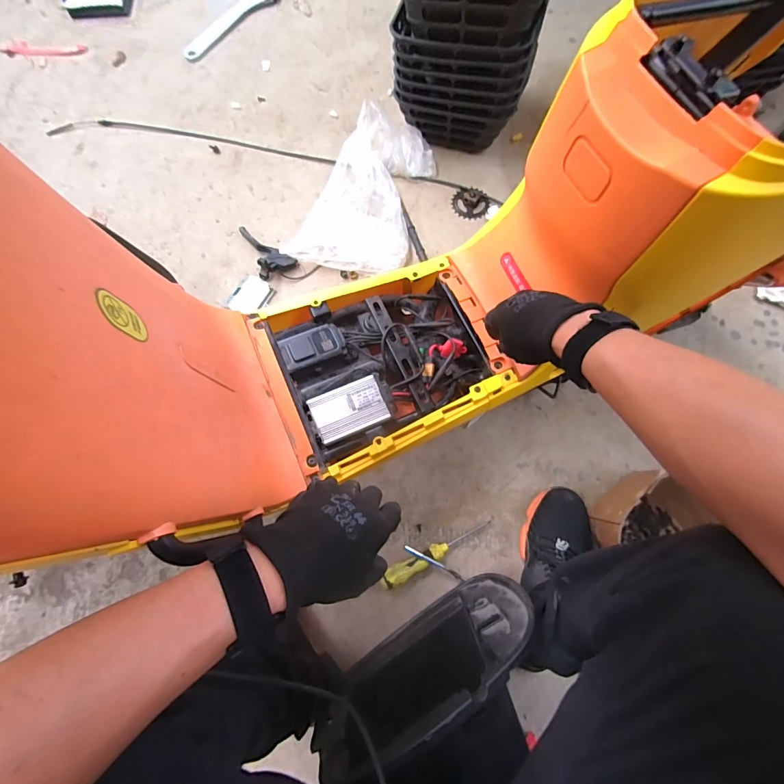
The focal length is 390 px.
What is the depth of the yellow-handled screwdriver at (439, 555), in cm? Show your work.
Edge pixels: (384, 582), (489, 525)
Physical span across the line of sight ≈ 19.9 cm
Span in pixels = √((489 - 384)² + (582 - 525)²) = 119 px
Distance = focal length × physical span / span in pixels = 390 × 19.9 / 119 = 65.2 cm
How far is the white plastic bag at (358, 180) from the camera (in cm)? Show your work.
Edge pixels: (413, 127), (336, 270)
Physical span across the line of sight ≈ 35.4 cm
Span in pixels = √((413 - 336)² + (270 - 127)²) = 162 px
Distance = focal length × physical span / span in pixels = 390 × 35.4 / 162 = 85.2 cm
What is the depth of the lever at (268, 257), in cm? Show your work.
Edge pixels: (239, 228), (298, 265)
Physical span across the line of sight ≈ 15.0 cm
Span in pixels = √((298 - 239)² + (265 - 228)²) = 70 px
Distance = focal length × physical span / span in pixels = 390 × 15.0 / 70 = 83.6 cm
